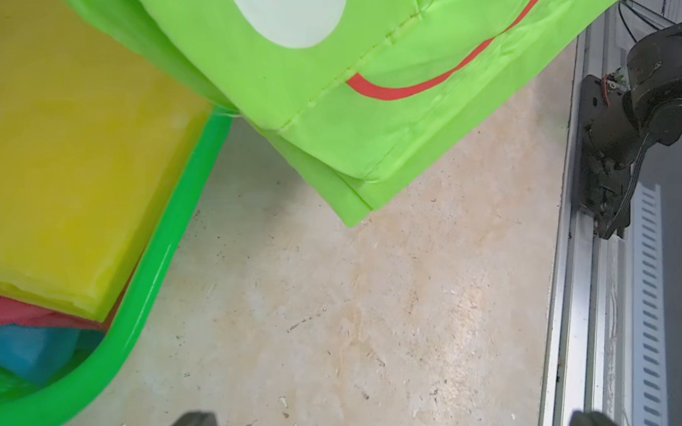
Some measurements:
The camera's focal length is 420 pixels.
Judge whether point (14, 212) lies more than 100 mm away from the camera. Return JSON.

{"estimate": true}

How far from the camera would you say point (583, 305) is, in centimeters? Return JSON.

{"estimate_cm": 40.1}

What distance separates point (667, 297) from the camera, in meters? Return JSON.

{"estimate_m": 0.422}

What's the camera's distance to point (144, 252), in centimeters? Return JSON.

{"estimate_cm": 25.3}

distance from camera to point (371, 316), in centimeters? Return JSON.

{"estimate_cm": 35.4}

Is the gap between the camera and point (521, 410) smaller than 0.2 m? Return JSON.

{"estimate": false}

